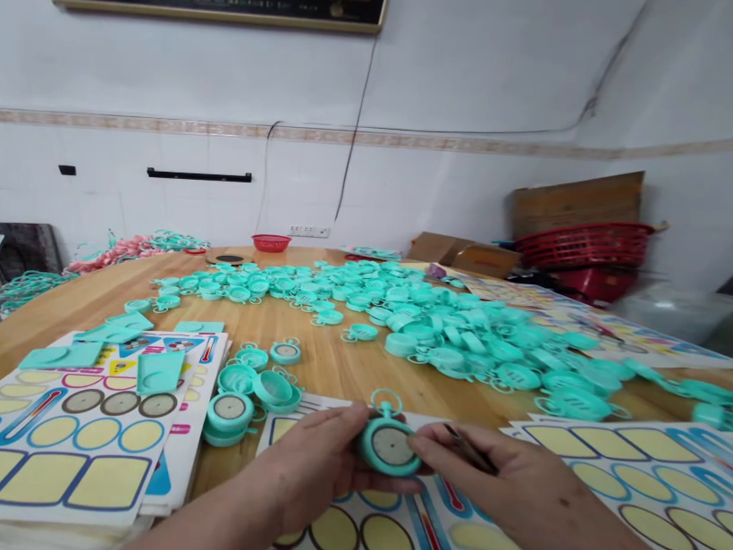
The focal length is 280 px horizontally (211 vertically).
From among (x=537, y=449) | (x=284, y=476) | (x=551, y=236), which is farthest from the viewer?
(x=551, y=236)

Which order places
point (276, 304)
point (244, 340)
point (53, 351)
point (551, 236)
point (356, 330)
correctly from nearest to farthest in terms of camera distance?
point (53, 351) < point (244, 340) < point (356, 330) < point (276, 304) < point (551, 236)

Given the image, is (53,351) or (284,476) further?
(53,351)

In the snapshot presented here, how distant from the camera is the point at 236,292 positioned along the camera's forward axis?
58.1cm

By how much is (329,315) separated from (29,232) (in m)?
1.880

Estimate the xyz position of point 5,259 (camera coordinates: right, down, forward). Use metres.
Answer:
(-2.074, -0.138, 1.052)

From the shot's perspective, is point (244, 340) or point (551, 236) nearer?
point (244, 340)

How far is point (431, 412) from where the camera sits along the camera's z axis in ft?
1.279

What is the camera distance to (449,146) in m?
1.759

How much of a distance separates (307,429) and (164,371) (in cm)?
20.0

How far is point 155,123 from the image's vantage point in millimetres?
1143

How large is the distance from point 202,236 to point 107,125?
82.9cm

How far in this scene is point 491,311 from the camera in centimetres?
69.0

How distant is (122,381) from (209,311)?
0.881 ft

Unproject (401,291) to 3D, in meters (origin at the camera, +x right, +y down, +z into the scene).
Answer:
(0.070, 0.051, 0.706)

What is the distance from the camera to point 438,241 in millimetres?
1795

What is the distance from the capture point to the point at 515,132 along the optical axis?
179.6 centimetres

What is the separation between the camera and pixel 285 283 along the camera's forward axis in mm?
670

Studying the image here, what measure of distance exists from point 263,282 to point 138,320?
0.303 metres

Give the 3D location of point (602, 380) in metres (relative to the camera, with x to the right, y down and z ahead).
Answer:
(0.319, 0.205, 0.543)

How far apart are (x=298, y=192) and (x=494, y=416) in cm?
151.1

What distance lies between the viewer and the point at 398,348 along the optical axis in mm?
496
